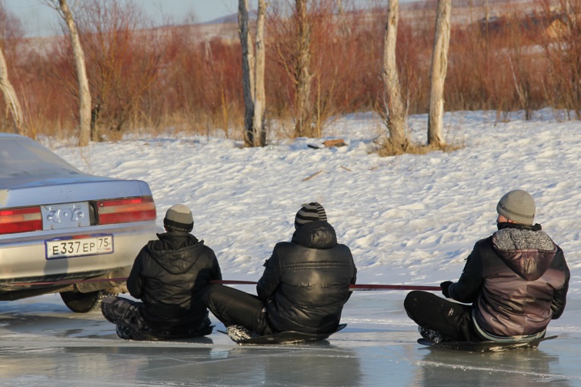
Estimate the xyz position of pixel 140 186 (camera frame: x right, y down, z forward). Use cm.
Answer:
(-120, -6, 1509)

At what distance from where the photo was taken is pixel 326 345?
41.7ft

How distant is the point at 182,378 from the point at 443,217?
13803 mm

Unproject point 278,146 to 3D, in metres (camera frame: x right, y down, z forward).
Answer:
(-0.24, -0.96, 38.62)

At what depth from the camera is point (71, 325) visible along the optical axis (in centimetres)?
1529

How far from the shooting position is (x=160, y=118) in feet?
180

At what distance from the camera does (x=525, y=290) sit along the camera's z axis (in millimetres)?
11329

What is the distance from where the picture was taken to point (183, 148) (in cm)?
4149

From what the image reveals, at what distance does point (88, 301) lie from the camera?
1669cm

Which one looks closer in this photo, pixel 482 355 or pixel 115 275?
pixel 482 355

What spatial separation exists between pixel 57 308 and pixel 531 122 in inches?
885

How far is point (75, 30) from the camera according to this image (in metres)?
44.5

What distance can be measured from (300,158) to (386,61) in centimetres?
283

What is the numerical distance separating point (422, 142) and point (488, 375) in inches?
977

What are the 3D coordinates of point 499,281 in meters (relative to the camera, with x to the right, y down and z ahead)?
(1.25, 0.53, 11.32)

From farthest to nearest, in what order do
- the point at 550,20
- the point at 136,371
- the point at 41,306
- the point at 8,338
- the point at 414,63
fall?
1. the point at 414,63
2. the point at 550,20
3. the point at 41,306
4. the point at 8,338
5. the point at 136,371

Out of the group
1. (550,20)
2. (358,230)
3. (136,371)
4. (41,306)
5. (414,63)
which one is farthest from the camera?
(414,63)

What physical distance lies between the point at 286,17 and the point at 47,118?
16899 millimetres

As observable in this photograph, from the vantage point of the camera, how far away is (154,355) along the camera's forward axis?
12.4 meters

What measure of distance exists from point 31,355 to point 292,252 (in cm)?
192

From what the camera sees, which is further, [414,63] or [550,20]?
[414,63]

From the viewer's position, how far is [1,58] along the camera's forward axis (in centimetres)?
4724

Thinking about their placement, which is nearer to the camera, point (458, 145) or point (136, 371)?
point (136, 371)
